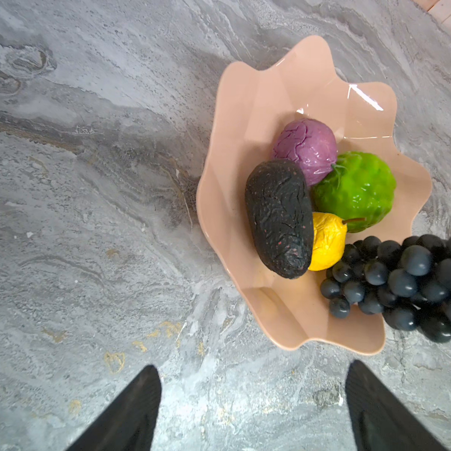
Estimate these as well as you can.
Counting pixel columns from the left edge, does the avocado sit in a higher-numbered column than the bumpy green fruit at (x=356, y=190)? No
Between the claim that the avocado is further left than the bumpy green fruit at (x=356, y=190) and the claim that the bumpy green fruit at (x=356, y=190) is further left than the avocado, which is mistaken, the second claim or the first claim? The second claim
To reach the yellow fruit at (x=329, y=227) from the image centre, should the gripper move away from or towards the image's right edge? Towards
